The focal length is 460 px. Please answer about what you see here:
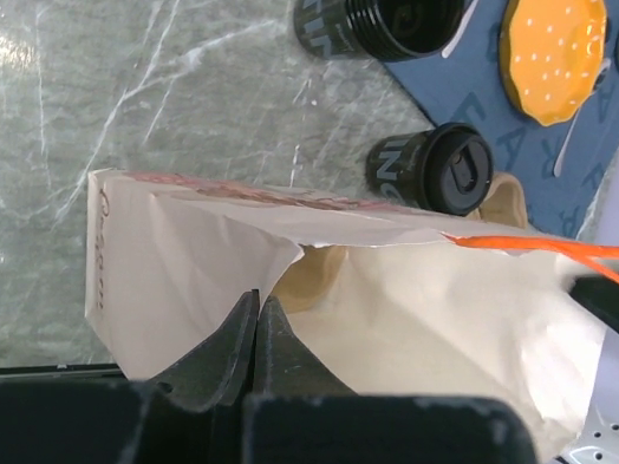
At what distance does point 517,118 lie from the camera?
607 millimetres

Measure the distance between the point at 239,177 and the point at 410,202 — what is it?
0.158m

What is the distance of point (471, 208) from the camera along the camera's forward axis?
0.428 meters

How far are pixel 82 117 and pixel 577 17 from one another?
2.014 ft

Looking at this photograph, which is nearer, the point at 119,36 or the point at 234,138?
the point at 119,36

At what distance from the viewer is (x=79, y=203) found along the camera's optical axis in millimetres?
345

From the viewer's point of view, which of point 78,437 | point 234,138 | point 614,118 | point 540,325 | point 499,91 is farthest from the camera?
point 614,118

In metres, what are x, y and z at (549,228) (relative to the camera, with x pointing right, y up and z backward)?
(0.351, 0.004, -0.697)

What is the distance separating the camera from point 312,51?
0.415m

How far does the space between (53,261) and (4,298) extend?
0.143ft

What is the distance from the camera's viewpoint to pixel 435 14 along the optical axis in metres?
0.366

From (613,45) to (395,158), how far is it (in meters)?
0.482

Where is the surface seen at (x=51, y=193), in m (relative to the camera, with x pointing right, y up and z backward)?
(-0.192, 0.029, -0.333)

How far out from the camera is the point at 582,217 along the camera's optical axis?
0.745 metres

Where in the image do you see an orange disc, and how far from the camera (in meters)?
(555, 40), 0.607 meters

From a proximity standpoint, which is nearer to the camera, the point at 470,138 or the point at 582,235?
the point at 470,138

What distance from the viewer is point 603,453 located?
1.616 feet

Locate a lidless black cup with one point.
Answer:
(383, 10)

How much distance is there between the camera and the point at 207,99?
38.5cm
